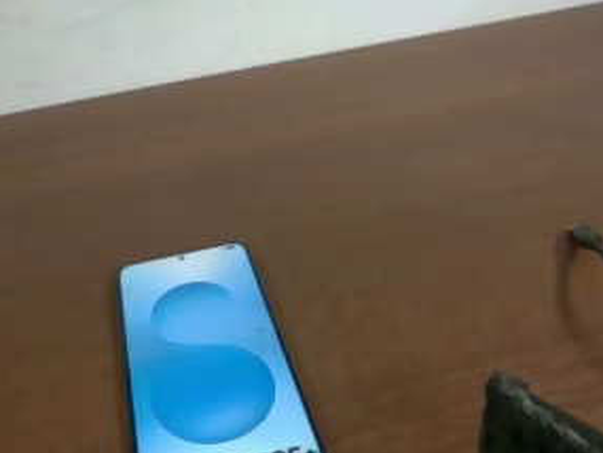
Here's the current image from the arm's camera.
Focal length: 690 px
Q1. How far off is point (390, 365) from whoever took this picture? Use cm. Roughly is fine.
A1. approx. 33 centimeters

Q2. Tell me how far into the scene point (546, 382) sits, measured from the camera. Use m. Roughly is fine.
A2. approx. 0.32 meters

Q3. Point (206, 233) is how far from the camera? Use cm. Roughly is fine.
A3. approx. 42 centimeters

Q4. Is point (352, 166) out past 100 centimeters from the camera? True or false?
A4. false

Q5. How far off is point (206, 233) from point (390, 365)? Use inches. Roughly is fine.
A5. approx. 6 inches

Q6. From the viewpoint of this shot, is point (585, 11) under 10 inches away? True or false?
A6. false

